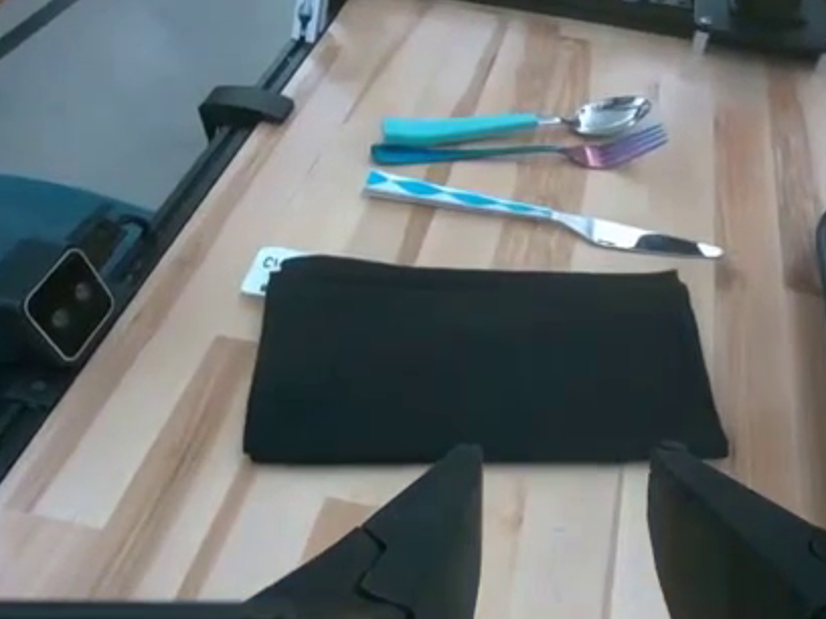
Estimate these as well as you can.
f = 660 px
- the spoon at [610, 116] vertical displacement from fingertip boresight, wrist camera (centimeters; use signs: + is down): -5.1
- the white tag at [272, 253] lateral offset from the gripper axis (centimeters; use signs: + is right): -14.5
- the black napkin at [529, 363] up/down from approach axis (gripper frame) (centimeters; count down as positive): +6.9
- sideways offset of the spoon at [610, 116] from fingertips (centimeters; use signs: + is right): +6.5
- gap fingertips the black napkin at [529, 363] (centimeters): 23.7
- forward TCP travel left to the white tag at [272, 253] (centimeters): 28.1
